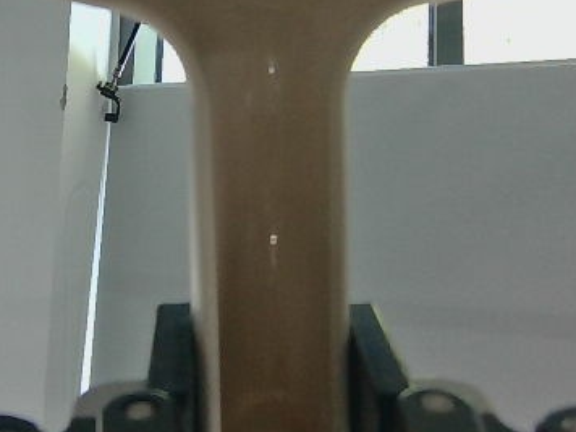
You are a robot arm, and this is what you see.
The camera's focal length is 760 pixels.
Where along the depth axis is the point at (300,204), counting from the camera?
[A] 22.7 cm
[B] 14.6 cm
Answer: [B]
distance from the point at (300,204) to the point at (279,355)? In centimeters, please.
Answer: 2.9 cm.
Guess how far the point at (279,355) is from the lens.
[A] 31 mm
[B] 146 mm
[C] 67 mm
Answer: [B]
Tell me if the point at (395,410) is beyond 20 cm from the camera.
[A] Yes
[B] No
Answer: [B]
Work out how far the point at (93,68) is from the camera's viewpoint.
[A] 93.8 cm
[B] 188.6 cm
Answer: [B]
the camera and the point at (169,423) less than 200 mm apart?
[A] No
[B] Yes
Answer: [B]
